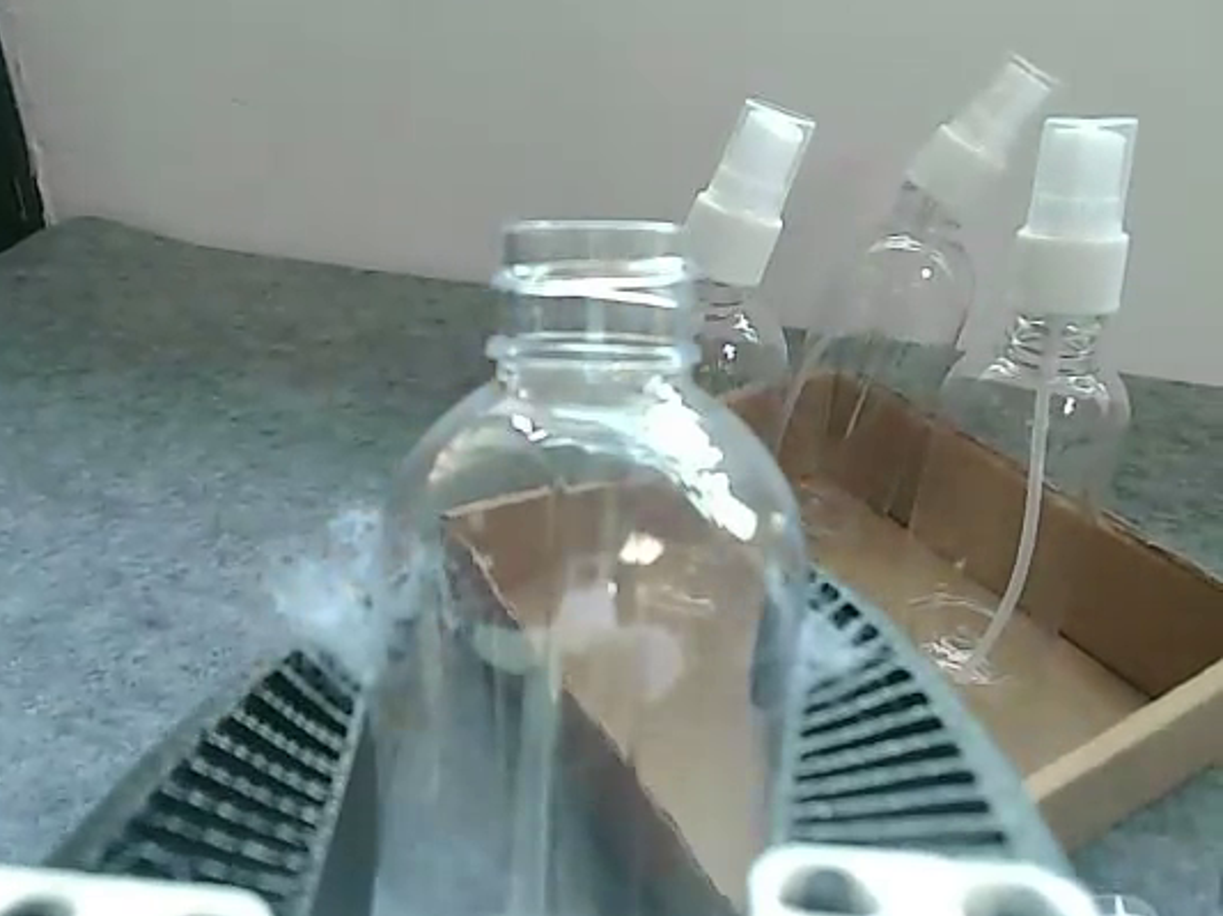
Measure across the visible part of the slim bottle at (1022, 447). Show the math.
True size: about 14.8 cm
Opposite edges: (962, 681), (1109, 119)
Size in the image = sqrt((1109 - 962)^2 + (681 - 119)^2) = 581 px
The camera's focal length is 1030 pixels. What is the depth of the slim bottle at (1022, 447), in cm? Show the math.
Depth = focal length * true size / size in the image = 1030 * 14.8 / 581 = 26.2 cm
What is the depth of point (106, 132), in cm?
55.4
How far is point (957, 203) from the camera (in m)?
0.285
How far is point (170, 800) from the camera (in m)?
0.092
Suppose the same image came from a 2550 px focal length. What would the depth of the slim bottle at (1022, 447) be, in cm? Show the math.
Depth = focal length * true size / size in the image = 2550 * 14.8 / 581 = 65.0 cm
